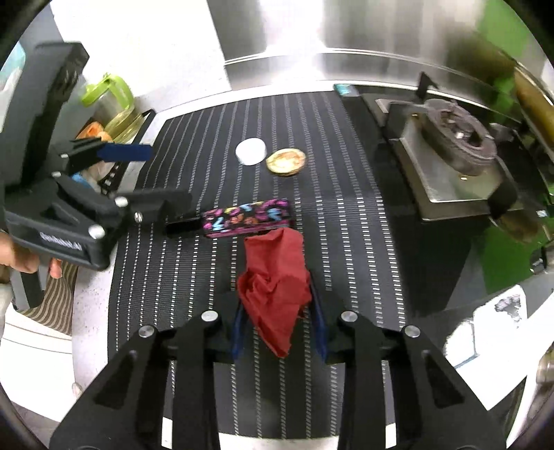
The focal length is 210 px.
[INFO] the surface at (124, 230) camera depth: 9 centimeters
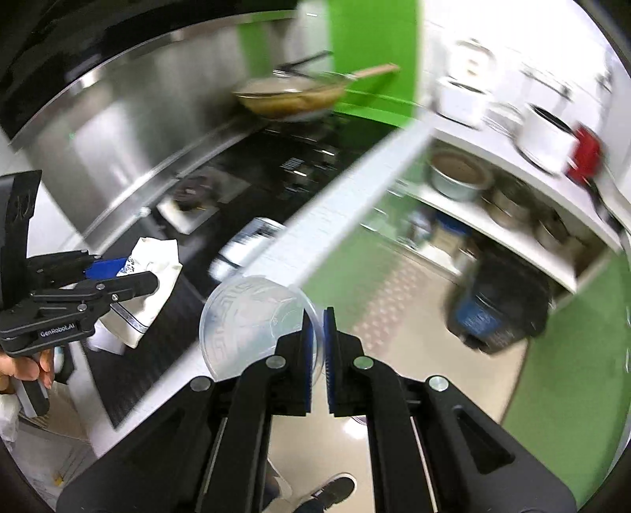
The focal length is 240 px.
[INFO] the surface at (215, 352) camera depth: 12 centimeters
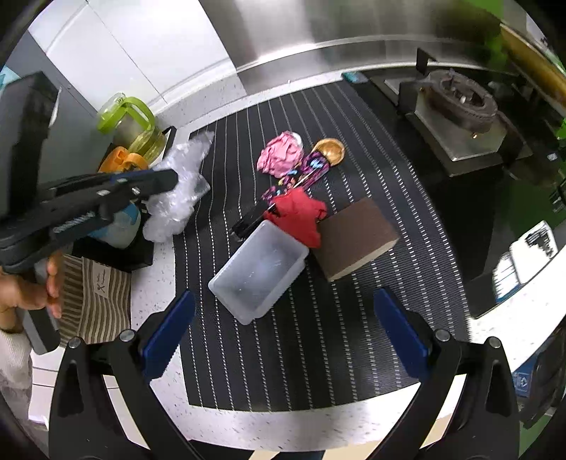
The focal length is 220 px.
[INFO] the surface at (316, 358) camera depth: 17 centimeters
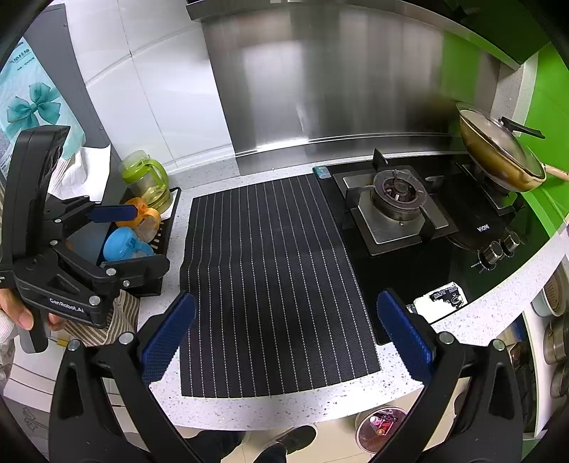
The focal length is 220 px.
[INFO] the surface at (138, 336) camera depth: 7 centimeters
